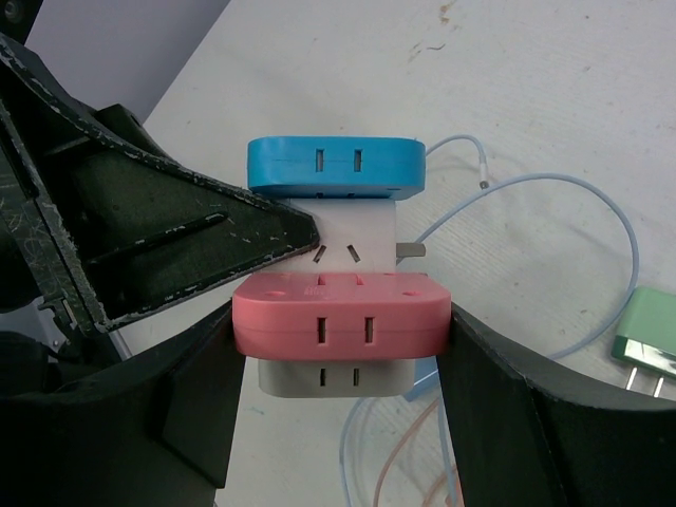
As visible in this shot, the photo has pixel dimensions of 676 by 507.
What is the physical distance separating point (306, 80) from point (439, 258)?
0.801 ft

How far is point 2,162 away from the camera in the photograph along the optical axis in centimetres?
12.1

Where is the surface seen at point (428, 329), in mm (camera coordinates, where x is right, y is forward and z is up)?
(23, 116, -19)

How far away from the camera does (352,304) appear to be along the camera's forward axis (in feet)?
0.372

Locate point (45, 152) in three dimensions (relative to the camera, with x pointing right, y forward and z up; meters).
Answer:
(-0.095, 0.129, 0.034)

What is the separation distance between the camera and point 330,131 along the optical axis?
39.9 centimetres

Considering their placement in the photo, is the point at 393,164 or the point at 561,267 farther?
the point at 561,267

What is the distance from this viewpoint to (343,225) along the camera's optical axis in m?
0.154

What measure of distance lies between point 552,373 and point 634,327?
190 mm

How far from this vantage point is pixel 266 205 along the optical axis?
0.149 m

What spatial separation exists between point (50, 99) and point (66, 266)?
0.168ft

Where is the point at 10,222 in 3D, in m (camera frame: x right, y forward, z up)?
(-0.100, 0.122, 0.011)

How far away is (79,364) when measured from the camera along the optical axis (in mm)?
424

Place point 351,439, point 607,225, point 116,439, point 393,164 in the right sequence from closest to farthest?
point 116,439, point 393,164, point 607,225, point 351,439

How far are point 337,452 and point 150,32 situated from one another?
0.545 m

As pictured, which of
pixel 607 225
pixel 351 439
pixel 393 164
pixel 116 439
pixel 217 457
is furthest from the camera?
pixel 351 439

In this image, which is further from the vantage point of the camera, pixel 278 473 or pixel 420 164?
pixel 278 473

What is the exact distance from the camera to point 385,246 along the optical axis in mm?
154

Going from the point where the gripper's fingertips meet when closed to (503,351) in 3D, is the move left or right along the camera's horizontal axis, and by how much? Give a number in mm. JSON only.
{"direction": "right", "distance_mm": 37}

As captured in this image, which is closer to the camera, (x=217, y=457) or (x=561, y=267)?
(x=217, y=457)

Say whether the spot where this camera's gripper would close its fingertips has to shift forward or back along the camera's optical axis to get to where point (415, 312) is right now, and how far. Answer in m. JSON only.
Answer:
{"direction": "back", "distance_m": 0.035}

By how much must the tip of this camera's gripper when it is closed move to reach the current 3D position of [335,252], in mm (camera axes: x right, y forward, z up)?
(-3, 5, 21)

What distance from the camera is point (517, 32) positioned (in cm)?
33.7

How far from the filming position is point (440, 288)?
0.430 ft

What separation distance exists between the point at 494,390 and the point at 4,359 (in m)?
0.400

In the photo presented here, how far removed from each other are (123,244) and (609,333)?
0.890 feet

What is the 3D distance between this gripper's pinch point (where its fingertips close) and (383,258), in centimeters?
2.4
